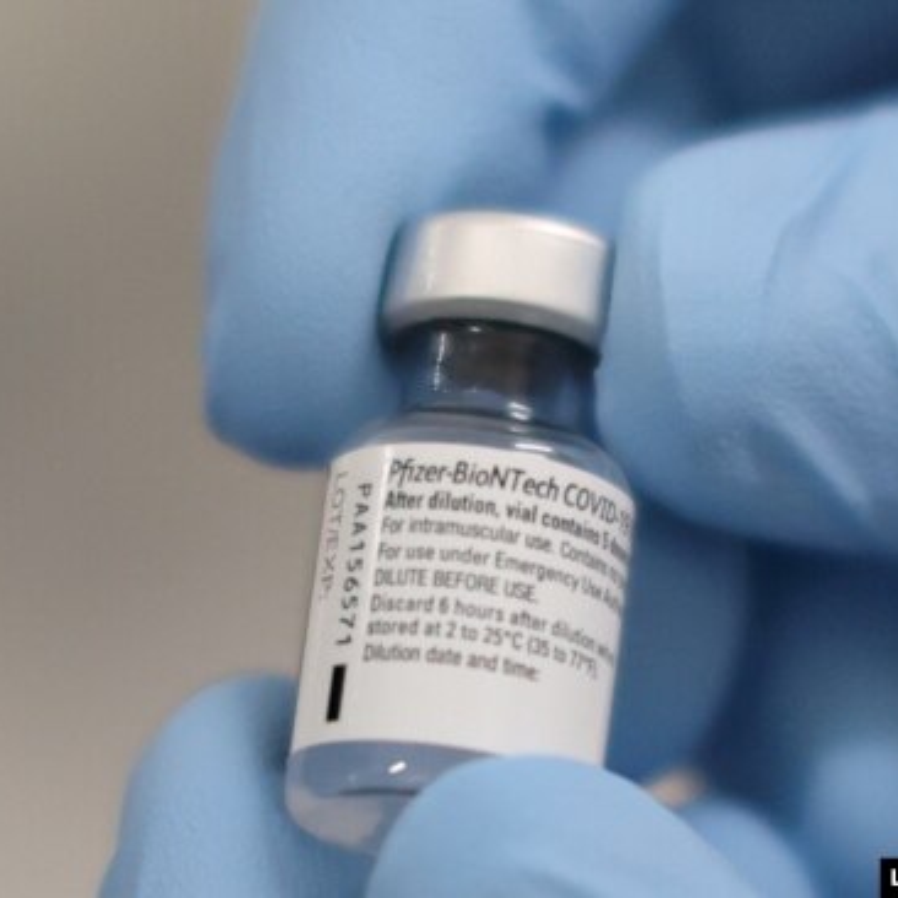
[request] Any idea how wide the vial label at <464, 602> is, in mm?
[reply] That'd be about 17 mm.
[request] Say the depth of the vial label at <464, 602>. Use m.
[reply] The depth is 0.15 m.
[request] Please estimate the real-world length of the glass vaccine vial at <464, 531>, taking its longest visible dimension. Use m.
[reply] 0.03 m, roughly.
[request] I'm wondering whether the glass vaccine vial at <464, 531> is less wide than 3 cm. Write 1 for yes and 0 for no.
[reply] 1
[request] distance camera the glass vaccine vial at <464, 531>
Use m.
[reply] I'd estimate 0.15 m.
